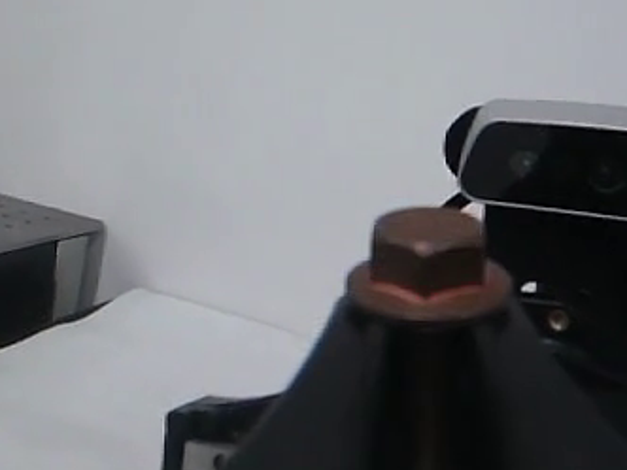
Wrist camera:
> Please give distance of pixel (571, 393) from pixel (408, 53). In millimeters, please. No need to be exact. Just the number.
685
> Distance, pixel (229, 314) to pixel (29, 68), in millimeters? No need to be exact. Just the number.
293
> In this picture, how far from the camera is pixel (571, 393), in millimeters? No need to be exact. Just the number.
91
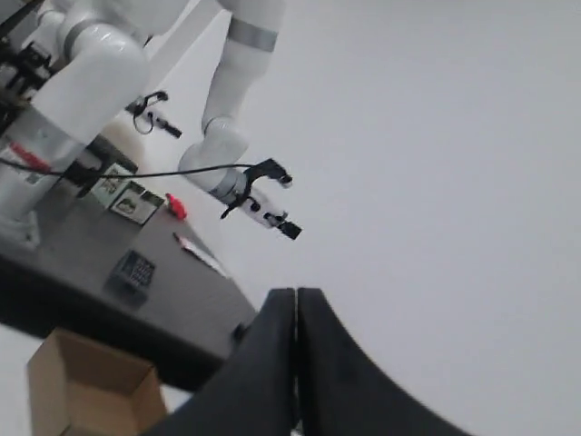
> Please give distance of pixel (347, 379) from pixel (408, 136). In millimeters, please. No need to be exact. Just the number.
1248
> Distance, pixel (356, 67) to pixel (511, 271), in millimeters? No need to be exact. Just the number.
896
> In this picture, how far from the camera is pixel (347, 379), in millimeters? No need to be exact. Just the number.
74
